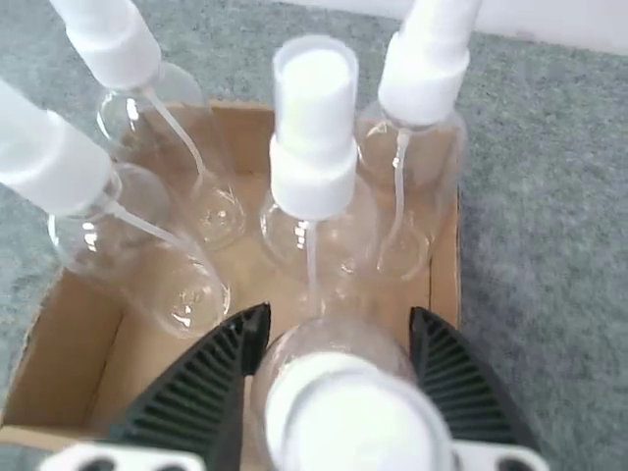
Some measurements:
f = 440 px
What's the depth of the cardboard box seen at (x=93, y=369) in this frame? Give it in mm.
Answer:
From the lens, the cardboard box seen at (x=93, y=369) is about 208 millimetres away.
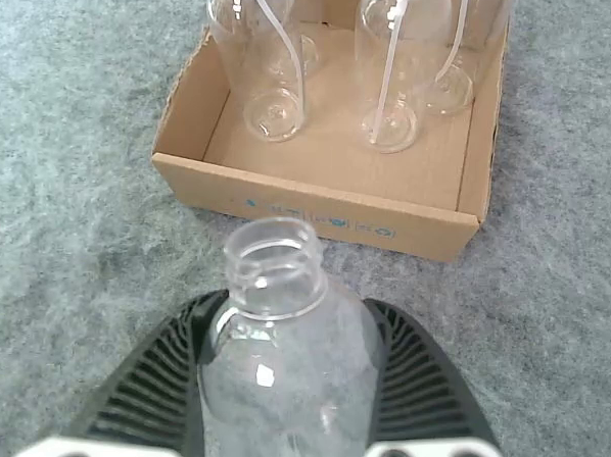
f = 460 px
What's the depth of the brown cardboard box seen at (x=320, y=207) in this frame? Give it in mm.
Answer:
From the lens, the brown cardboard box seen at (x=320, y=207) is about 224 millimetres away.
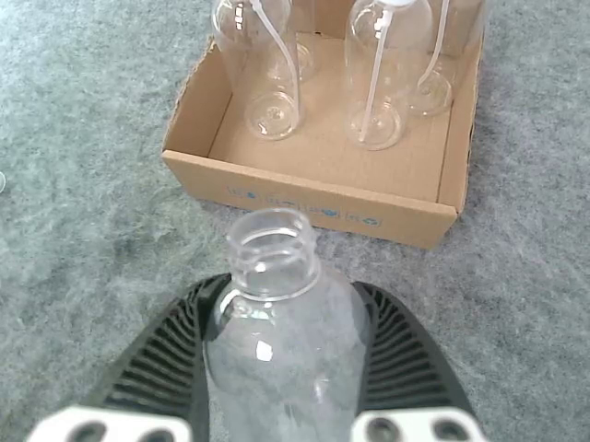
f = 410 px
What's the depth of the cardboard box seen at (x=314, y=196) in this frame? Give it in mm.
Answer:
From the lens, the cardboard box seen at (x=314, y=196) is about 220 millimetres away.
